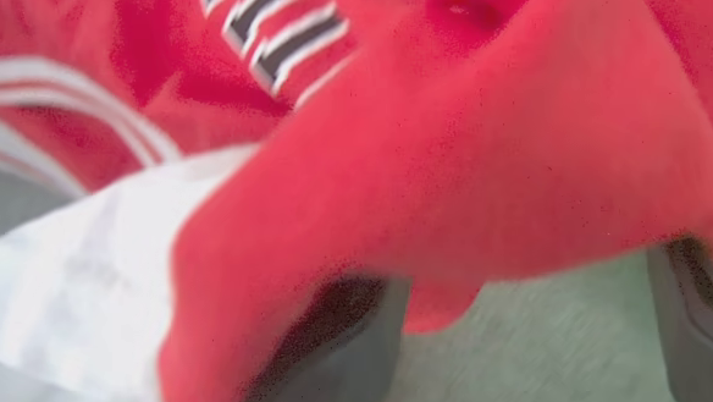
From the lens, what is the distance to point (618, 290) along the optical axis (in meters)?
0.143

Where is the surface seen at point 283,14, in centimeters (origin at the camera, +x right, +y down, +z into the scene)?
(-1.8, -4.9, 16.6)

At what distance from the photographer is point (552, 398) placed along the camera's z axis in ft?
0.516

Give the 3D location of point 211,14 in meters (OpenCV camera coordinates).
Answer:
(-0.040, -0.054, 0.185)

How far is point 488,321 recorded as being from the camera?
16.4cm

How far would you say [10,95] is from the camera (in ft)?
0.772

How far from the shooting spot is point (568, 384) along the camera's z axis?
0.154m

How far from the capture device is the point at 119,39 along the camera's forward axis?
8.03 inches

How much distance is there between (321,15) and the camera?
0.518 feet

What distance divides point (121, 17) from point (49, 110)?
0.156 feet

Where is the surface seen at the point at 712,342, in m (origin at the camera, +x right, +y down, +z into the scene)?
(0.046, 0.019, 0.072)

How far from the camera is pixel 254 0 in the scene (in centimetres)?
17.4

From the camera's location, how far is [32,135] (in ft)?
0.765
